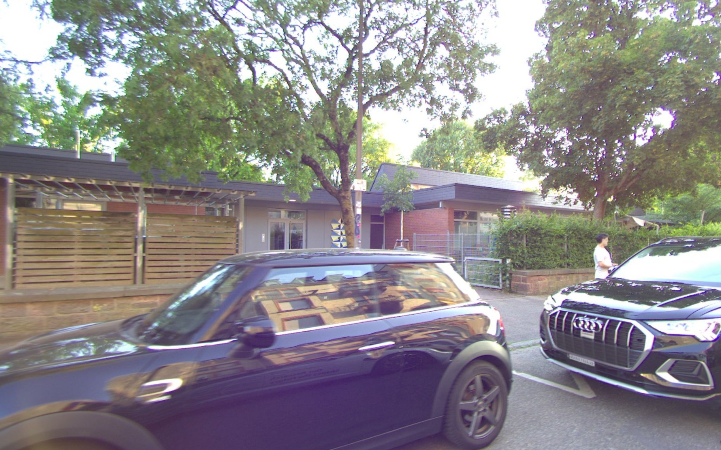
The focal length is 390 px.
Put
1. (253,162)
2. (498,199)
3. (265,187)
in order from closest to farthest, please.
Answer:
(253,162) → (265,187) → (498,199)

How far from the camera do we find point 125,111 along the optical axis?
5.60m

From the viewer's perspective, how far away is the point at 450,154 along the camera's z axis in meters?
62.6

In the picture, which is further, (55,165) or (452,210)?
(452,210)

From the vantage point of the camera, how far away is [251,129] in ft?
21.0

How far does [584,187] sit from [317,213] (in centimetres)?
1355

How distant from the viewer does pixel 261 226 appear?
19789mm

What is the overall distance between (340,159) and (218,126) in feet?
9.94

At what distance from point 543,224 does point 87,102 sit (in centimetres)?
1113

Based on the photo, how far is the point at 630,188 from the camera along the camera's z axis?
15468mm

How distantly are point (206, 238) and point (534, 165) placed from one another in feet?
40.5

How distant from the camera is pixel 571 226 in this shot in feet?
39.5

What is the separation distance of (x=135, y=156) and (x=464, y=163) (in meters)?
62.6

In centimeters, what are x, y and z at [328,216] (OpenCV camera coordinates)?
(-175, -46, 2161)

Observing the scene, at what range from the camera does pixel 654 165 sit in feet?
41.1

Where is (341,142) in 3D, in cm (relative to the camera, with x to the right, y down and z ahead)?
(-42, -182, 890)

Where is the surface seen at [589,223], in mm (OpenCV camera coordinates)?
(7585, -62, 12708)

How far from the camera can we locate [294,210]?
23.4 meters

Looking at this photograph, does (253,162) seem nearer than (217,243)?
No

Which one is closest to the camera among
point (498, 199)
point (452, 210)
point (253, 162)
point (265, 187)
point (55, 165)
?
point (253, 162)

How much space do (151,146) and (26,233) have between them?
284cm

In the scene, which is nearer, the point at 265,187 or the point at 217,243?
the point at 217,243

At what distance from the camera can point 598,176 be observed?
585 inches
